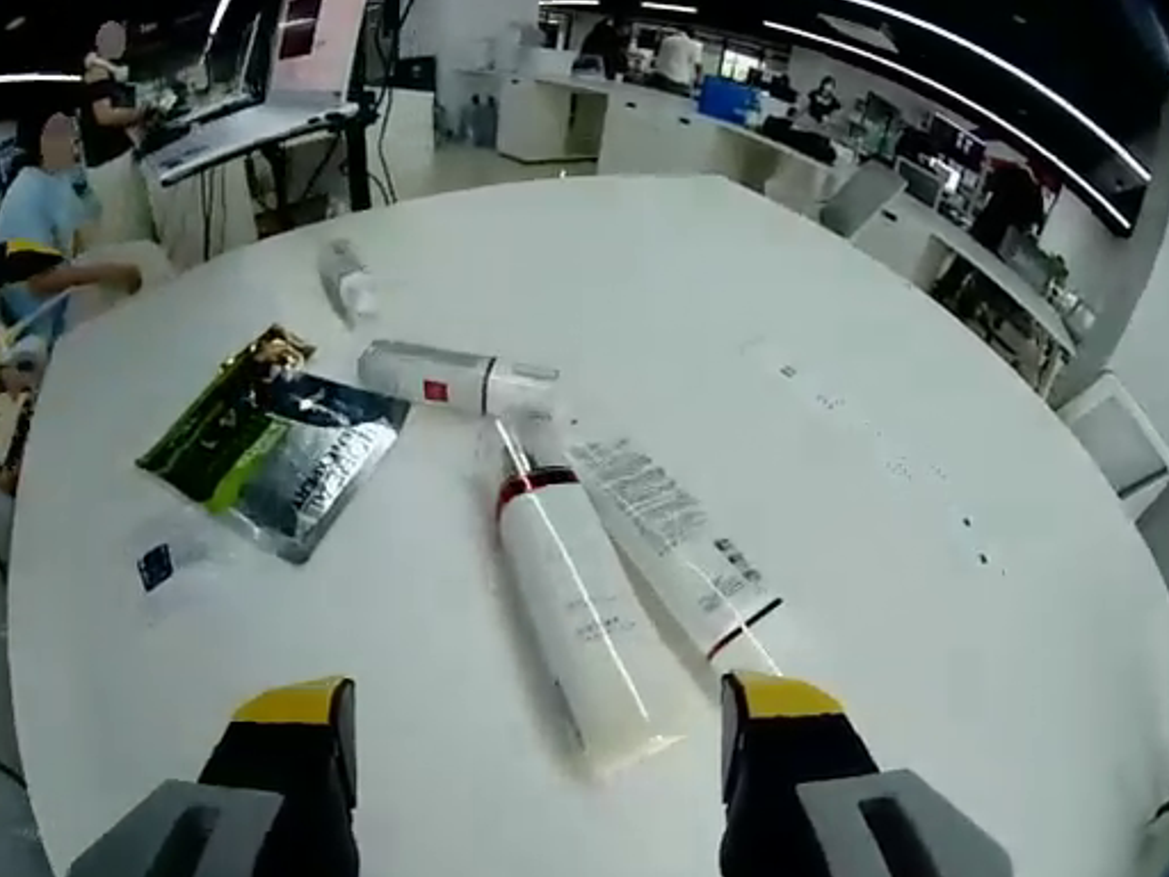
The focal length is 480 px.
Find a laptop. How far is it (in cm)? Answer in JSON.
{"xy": [300, 99], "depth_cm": 49.9}
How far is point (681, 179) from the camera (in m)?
0.77
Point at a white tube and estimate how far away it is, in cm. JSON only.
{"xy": [608, 661], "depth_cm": 16.2}
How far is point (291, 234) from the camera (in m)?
0.48
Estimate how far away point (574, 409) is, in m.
0.30
